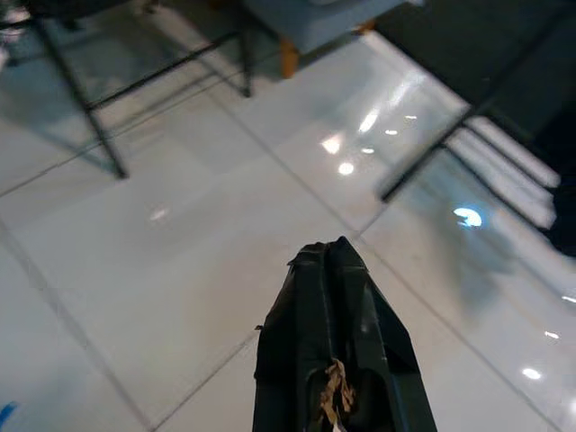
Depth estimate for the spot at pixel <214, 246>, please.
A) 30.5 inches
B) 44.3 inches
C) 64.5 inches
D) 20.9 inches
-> A
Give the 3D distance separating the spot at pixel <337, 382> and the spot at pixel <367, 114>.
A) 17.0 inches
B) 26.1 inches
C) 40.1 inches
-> C
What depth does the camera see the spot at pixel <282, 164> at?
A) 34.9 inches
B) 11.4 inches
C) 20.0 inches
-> A
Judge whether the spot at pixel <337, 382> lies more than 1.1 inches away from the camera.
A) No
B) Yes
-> B
